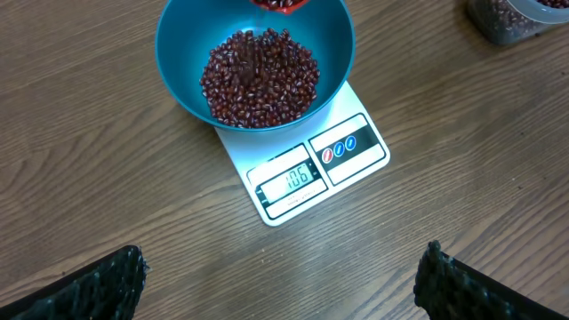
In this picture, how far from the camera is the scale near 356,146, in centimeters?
about 30.8 centimeters
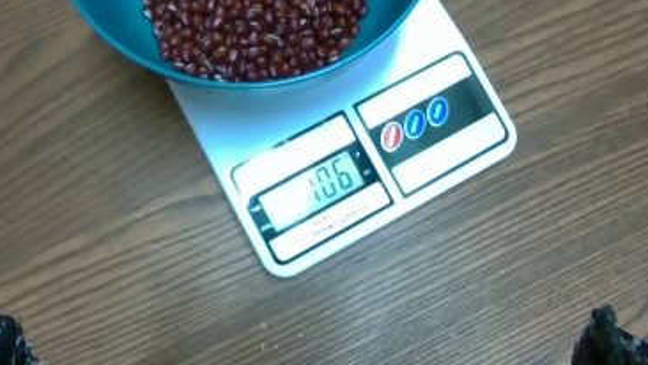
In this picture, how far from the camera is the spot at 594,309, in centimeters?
about 31.0 centimeters
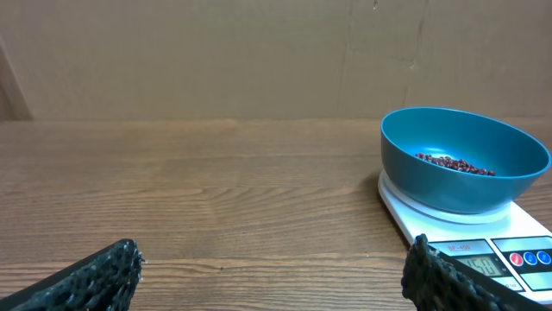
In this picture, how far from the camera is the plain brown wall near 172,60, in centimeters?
about 55.0 centimeters
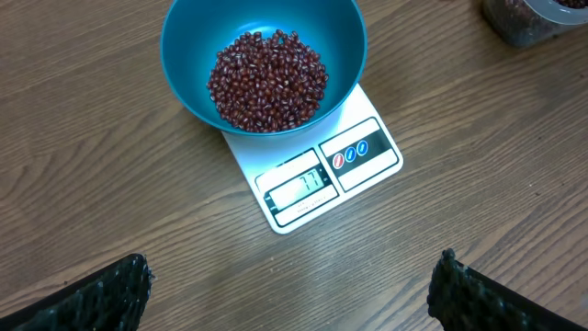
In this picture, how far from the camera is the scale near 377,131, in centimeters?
about 31.1 centimeters
